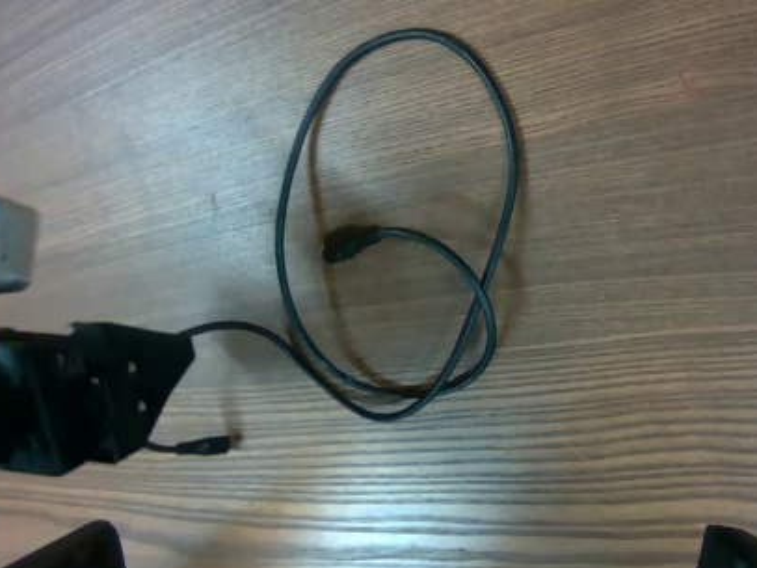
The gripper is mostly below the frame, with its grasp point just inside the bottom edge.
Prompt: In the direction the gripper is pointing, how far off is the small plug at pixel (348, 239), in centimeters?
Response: 30.6 cm forward.

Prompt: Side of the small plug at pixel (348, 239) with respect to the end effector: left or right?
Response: My answer: left.

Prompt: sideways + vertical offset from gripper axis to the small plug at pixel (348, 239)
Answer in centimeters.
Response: It's 4.8 cm left and 3.4 cm down in the gripper's frame.

